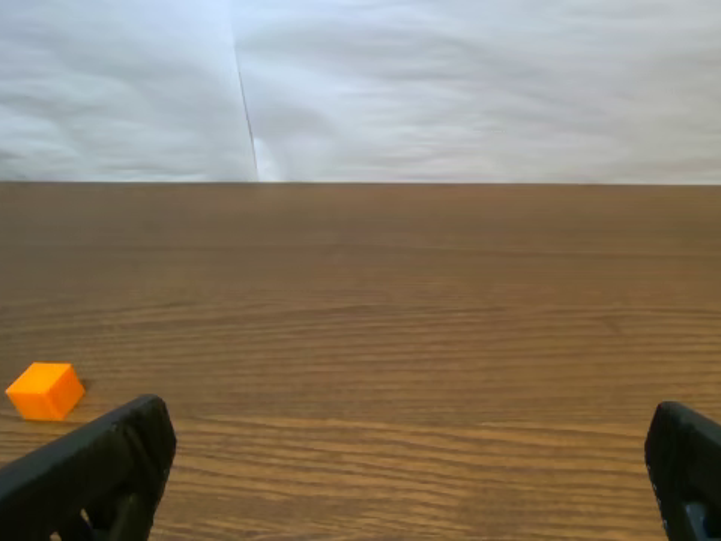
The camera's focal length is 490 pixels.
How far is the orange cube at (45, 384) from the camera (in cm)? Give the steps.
Actual size ≈ 3.7 cm
Opposite edges: (45, 362), (45, 420)
Size in pixels = 420 − 362 = 58 px
Depth = focal length × actual size / size in pixels = 490 × 3.7 / 58 = 31.3 cm
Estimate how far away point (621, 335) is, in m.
0.383
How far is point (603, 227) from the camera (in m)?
0.531
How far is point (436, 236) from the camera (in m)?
0.520
